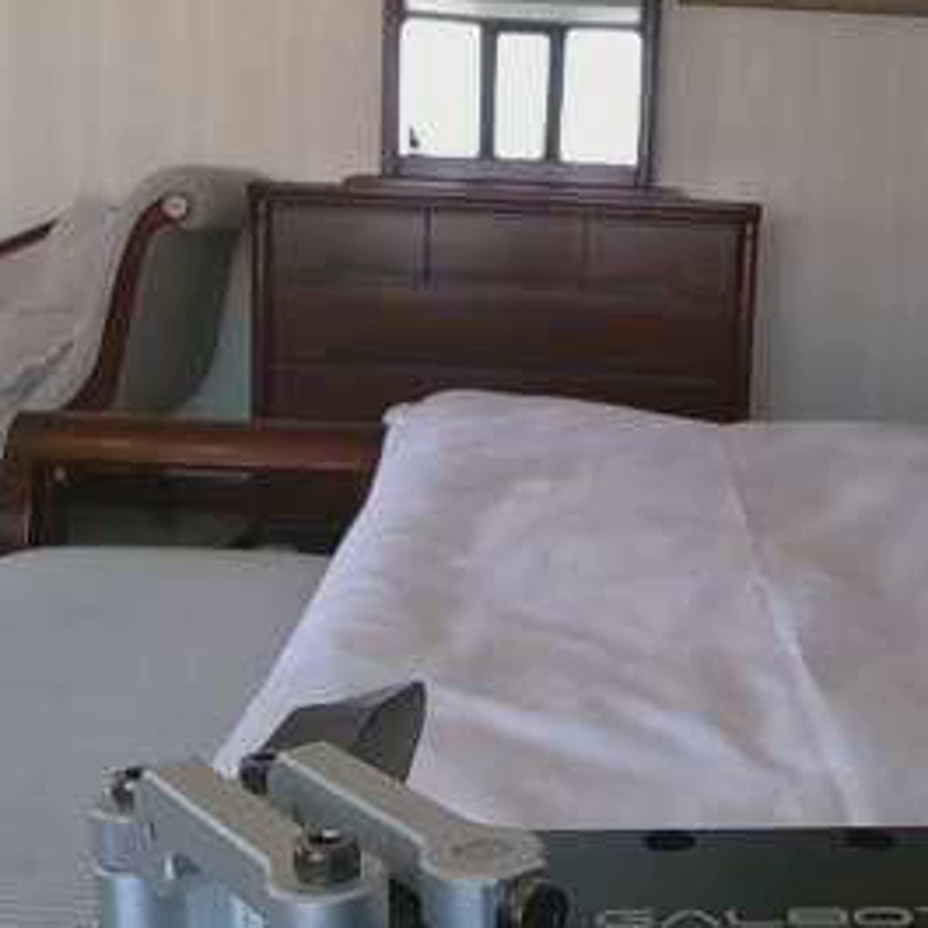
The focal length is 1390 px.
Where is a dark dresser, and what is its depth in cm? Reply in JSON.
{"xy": [400, 288], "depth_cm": 310.9}
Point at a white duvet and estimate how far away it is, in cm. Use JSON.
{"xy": [667, 621], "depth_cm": 86.9}
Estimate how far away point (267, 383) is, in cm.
311.4
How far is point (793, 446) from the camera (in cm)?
146.0
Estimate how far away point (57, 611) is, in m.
1.36
